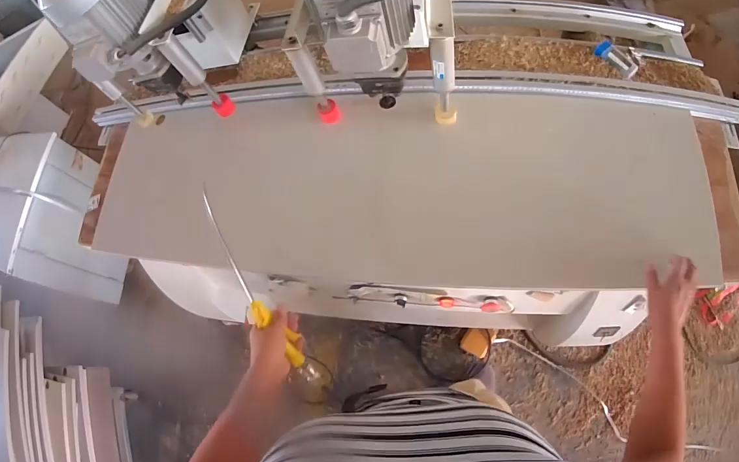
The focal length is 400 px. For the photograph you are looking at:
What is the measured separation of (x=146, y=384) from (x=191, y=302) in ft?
3.00

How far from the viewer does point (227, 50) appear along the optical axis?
792 mm

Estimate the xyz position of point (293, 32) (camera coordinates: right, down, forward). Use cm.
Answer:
(-11.4, -30.5, 55.4)

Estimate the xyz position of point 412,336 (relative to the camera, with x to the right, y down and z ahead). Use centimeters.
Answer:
(15.3, 36.9, 136.4)

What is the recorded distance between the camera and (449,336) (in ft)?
4.37

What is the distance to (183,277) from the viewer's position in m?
0.87

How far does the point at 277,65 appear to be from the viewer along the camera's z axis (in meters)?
0.84

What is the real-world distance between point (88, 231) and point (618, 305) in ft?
3.93

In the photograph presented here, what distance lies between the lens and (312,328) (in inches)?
55.55

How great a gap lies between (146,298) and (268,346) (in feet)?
4.25

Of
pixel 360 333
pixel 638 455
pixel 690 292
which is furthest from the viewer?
pixel 360 333

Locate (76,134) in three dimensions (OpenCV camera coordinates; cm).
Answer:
(-179.2, -57.2, 192.2)

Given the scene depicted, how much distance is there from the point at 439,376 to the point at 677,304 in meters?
0.94

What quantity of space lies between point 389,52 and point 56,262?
1.45 m

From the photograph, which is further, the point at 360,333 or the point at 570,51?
the point at 360,333

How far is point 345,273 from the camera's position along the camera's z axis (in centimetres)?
86.1

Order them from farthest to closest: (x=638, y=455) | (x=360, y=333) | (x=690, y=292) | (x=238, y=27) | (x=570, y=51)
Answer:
(x=360, y=333)
(x=238, y=27)
(x=570, y=51)
(x=690, y=292)
(x=638, y=455)

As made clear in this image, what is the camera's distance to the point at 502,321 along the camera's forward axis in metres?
1.11

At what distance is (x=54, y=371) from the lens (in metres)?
1.07

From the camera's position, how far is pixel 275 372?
1.777ft

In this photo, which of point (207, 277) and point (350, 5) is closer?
point (350, 5)

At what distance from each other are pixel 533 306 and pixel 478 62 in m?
0.50

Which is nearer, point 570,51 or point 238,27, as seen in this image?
point 570,51
